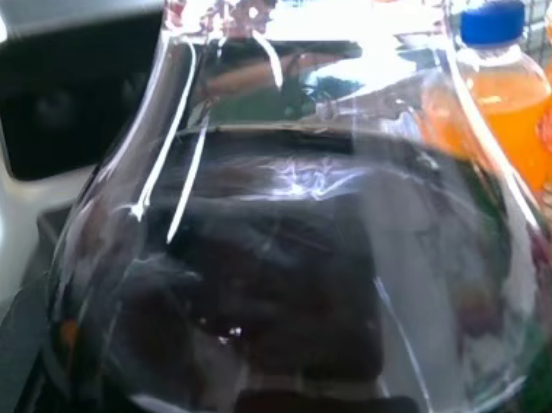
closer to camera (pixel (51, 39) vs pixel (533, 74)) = Pixel (51, 39)
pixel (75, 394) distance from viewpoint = 0.06 m
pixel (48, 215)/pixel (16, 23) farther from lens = Pixel (48, 215)
